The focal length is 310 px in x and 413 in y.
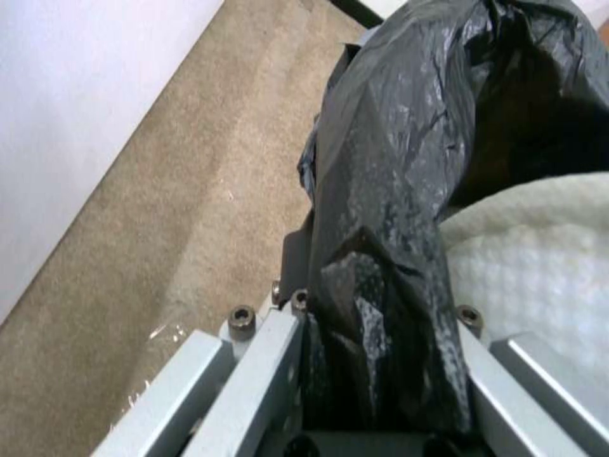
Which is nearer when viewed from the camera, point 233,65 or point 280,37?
point 233,65

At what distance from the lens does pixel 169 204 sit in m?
0.50

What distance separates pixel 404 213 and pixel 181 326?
0.41 m

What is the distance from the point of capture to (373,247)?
0.297ft

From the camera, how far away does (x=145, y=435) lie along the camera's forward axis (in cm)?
6.6

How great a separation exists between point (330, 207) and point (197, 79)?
25.12 inches

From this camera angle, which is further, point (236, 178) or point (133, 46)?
point (236, 178)

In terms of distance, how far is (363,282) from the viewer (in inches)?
3.55

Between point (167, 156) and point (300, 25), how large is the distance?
56.8 centimetres

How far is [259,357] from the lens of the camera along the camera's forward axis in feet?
0.27

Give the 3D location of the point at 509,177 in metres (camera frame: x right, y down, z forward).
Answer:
(0.123, -0.022, 0.186)

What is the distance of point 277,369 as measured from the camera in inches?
3.19

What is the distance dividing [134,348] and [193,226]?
164mm

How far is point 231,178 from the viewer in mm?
577

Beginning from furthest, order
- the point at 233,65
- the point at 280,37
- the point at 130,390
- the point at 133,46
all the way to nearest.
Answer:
the point at 280,37, the point at 233,65, the point at 133,46, the point at 130,390

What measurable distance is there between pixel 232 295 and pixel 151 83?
305mm

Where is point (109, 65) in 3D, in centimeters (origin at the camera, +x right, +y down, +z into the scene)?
(-24.9, -15.4, 39.1)

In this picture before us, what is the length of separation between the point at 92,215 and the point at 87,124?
111mm

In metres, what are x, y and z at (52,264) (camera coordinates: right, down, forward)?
(-0.329, 0.038, 0.398)

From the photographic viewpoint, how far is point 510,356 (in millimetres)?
85

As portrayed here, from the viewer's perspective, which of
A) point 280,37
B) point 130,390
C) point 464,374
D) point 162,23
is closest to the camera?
point 464,374

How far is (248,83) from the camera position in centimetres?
71.0

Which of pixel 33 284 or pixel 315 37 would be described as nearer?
pixel 33 284
